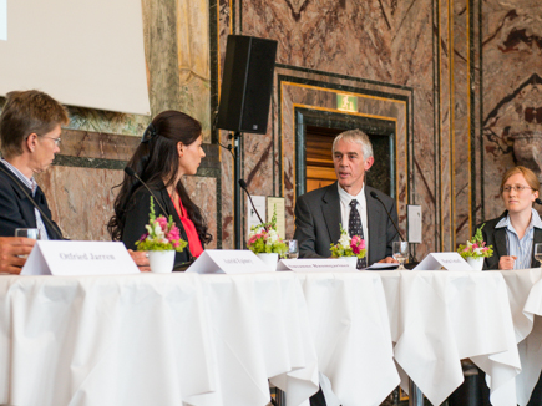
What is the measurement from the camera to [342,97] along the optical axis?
7.93 meters

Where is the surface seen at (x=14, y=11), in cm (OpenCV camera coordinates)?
(-129, -96, 543)

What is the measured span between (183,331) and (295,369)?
51cm

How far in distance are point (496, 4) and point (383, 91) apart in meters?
1.56

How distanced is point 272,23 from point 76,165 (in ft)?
6.98

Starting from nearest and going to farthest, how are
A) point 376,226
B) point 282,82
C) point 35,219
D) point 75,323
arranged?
point 75,323 < point 35,219 < point 376,226 < point 282,82

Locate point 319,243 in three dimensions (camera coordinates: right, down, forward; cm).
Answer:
(23, 19, 498)

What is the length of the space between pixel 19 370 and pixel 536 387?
2.75 meters

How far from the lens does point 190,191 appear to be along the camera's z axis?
6.58 meters

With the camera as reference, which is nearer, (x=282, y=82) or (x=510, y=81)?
(x=282, y=82)

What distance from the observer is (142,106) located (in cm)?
615

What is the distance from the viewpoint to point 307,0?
765cm

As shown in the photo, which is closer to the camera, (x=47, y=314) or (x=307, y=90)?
(x=47, y=314)

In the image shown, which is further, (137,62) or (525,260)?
(137,62)

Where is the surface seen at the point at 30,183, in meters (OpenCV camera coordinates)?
(-0.77, -0.06, 3.45)

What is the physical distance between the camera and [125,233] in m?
3.60

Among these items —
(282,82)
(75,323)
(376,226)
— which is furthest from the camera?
(282,82)

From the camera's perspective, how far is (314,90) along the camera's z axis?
7.72 metres

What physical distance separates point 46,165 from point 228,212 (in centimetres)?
350

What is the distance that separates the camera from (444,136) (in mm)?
9148

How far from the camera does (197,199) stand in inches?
261

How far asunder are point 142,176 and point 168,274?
1336 mm

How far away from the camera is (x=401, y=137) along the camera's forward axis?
28.1 feet
